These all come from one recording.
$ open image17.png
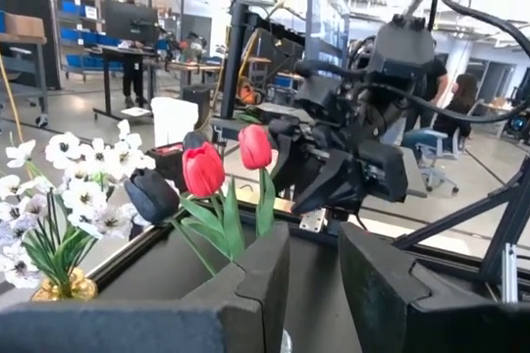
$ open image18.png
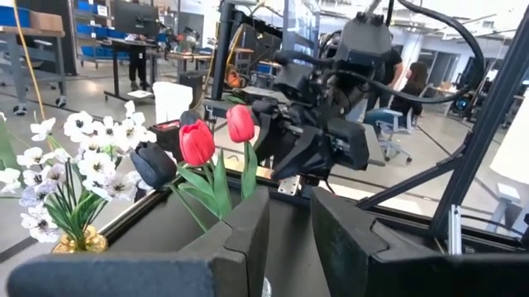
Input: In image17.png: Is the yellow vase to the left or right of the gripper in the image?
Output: left
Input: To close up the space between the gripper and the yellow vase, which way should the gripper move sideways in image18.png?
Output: left
